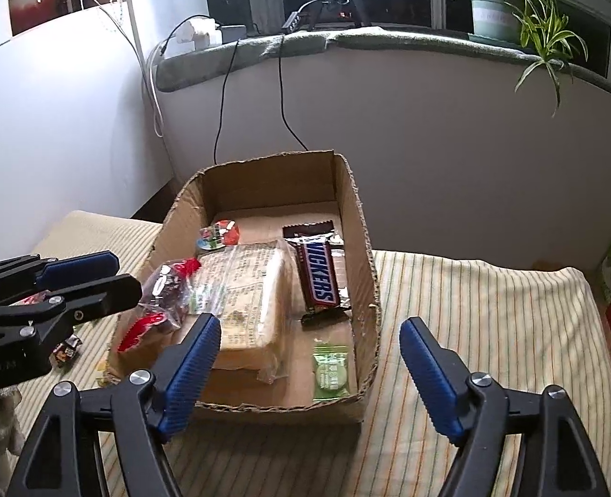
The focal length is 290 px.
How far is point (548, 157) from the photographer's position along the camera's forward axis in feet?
1.225

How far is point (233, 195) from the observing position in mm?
334

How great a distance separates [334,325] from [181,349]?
14.2cm

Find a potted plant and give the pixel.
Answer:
(494, 11)

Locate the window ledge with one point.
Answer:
[400,41]

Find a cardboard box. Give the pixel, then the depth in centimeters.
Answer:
(364, 275), 19.3 centimeters

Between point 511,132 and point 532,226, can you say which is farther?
point 532,226

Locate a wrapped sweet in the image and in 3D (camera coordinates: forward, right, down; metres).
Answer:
(330, 370), at (0.181, 0.016, 0.081)

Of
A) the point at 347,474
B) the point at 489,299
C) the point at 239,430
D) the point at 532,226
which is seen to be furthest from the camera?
the point at 532,226

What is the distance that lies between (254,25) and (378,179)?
970mm

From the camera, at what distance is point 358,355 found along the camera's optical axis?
0.186 m

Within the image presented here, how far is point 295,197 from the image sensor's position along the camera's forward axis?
1.093 ft

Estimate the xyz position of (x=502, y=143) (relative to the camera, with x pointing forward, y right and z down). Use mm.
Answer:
(401, 346, -184)

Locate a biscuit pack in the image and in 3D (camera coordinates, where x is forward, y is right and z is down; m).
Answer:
[254,294], at (0.196, -0.035, 0.032)

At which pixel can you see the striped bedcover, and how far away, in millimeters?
(470,323), 202 millimeters

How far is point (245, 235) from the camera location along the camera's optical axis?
1.007ft

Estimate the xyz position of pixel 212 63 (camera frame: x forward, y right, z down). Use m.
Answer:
(0.476, -0.188, -0.368)

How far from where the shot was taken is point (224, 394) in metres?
0.182

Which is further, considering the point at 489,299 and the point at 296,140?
the point at 296,140

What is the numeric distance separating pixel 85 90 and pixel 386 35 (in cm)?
58.7

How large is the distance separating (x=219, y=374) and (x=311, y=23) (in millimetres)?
591

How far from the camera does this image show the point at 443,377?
0.244 ft

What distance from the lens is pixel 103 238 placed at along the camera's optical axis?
13.65 inches
